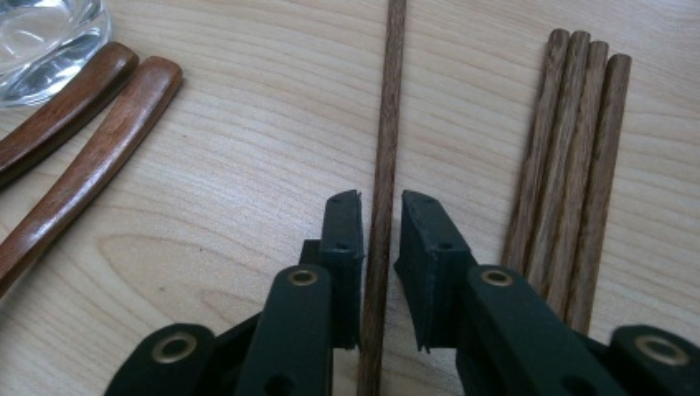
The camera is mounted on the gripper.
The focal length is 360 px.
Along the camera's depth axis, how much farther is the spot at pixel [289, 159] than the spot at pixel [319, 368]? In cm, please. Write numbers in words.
eight centimetres

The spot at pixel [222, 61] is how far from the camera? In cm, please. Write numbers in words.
fourteen centimetres

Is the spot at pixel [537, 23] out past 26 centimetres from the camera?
no

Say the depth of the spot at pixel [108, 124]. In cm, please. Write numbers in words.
twelve centimetres

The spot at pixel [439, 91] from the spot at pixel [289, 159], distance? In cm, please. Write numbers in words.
six centimetres

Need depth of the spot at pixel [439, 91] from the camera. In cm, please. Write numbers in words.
fourteen centimetres

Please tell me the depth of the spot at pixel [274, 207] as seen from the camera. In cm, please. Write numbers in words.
twelve centimetres

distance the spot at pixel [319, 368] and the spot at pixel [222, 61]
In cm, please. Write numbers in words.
thirteen centimetres

